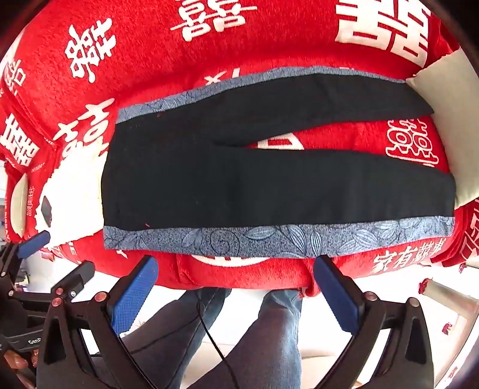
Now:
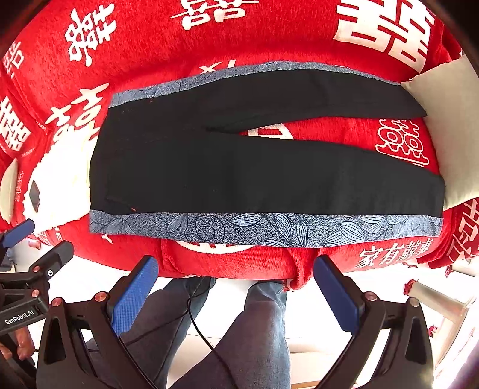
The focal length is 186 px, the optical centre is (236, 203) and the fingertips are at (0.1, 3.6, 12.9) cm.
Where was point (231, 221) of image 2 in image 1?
[246, 234]
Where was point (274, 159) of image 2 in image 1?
[285, 170]
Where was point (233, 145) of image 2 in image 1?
[242, 159]
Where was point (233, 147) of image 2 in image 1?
[241, 160]
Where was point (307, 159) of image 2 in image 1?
[317, 168]
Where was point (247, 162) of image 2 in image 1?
[258, 175]
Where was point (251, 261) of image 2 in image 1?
[266, 272]
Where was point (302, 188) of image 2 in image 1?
[314, 199]
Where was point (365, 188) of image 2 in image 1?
[376, 195]
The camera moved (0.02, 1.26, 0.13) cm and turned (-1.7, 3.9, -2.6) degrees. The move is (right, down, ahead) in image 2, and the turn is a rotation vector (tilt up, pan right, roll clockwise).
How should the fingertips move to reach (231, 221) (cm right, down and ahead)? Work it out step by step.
Same point in image 1: (246, 234)
Lens distortion: small
Without the rotation = (246, 234) rotated by (1.7, -3.9, 2.6) degrees = (232, 228)
Shift in y = 228 - 221 = 7 px, too small to triangulate
Depth by eye ~ 28.2 cm
Right of the camera = (x - centre x) * depth / focal length = (231 - 236) * 28.2 / 186 = -0.8 cm
Down from the camera = (y - centre y) * depth / focal length = (221 - 203) * 28.2 / 186 = 2.7 cm
Offset = (right, down, depth) - fingertips = (-0.8, 2.7, 28.2) - (0.1, 3.6, 12.9) = (-0.9, -0.9, 15.3) cm
If I closed now, would that point be between the fingertips? no
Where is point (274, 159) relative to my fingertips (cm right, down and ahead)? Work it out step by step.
Same point in image 1: (285, 170)
Lens distortion: small
Without the rotation = (285, 170) rotated by (1.7, -3.9, 2.6) degrees = (273, 167)
Shift in y = 167 - 159 = 8 px, too small to triangulate
Depth by eye ~ 27.4 cm
Right of the camera ~ 5.9 cm
Down from the camera ~ -6.7 cm
Offset = (right, down, depth) - fingertips = (5.9, -6.7, 27.4) - (0.1, 3.6, 12.9) = (5.8, -10.3, 14.5) cm
If I closed now, would that point be between the fingertips? no
